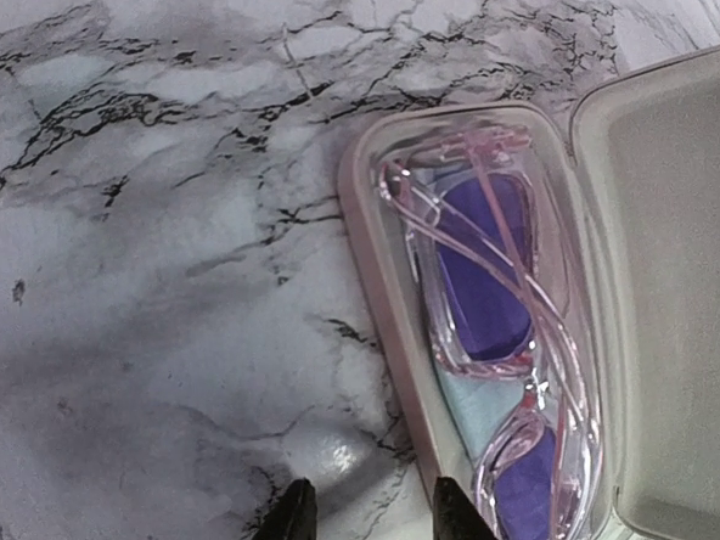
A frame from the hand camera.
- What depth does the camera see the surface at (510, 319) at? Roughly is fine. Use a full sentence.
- The surface at (510, 319) is at a depth of 0.11 m.
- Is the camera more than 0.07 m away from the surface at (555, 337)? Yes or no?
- Yes
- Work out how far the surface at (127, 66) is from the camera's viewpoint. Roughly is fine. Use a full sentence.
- By my estimate, the surface at (127, 66) is 0.08 m from the camera.
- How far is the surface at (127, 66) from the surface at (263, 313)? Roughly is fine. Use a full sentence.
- Measured point to point, the surface at (127, 66) and the surface at (263, 313) are 0.07 m apart.
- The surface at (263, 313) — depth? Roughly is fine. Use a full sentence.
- From the viewpoint of this photo, the surface at (263, 313) is 0.09 m away.
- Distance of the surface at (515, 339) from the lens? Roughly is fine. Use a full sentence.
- The estimated depth of the surface at (515, 339) from the camera is 0.11 m.
